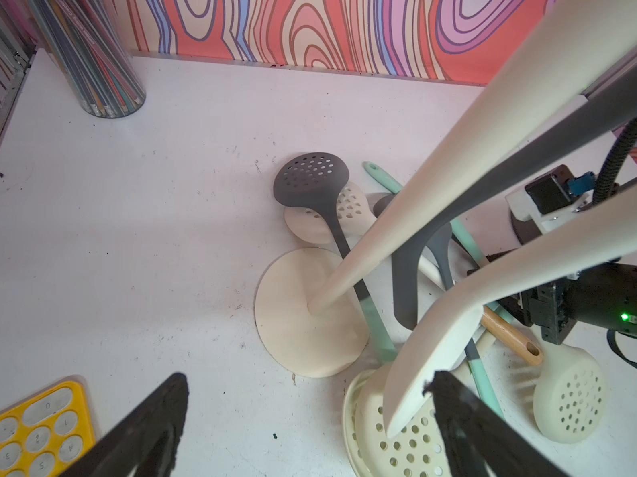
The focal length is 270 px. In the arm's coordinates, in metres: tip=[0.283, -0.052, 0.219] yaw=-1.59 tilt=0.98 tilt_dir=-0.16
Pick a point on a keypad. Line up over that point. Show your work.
Keypad: pixel (27, 429)
Spot straight below the gripper: (268, 391)
Gap right in the picture ≈ -0.196 m
Gap up in the picture ≈ -0.026 m
Picture right, in the arm's axes = (cos(yaw), sin(yaw)) = (cos(-1.59), sin(-1.59)) = (-0.019, -1.000)
Picture up, in the arm's axes = (-sin(yaw), cos(yaw)) = (1.000, -0.019)
Move = gap right × picture right + gap up × picture up = -0.196 × (-0.019, -1.000) + (-0.026) × (1.000, -0.019) = (-0.022, 0.196) m
Goal = tip + move = (0.283, -0.052) + (-0.022, 0.196) = (0.261, 0.144) m
Distance to move = √((-0.022)² + 0.196²) = 0.197 m
Already lined up (within 0.02 m)? 0.197 ≥ 0.02, so no
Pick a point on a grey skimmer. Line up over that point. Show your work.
Grey skimmer: pixel (310, 179)
Spot straight below the gripper: (268, 391)
Gap right in the picture ≈ 0.034 m
Gap up in the picture ≈ 0.219 m
Picture right, in the arm's axes = (cos(yaw), sin(yaw)) = (cos(-1.59), sin(-1.59)) = (-0.019, -1.000)
Picture up, in the arm's axes = (-sin(yaw), cos(yaw)) = (1.000, -0.019)
Move = gap right × picture right + gap up × picture up = 0.034 × (-0.019, -1.000) + 0.219 × (1.000, -0.019) = (0.218, -0.038) m
Goal = tip + move = (0.283, -0.052) + (0.218, -0.038) = (0.501, -0.090) m
Distance to move = √(0.218² + (-0.038)²) = 0.221 m
Already lined up (within 0.02 m)? 0.221 ≥ 0.02, so no
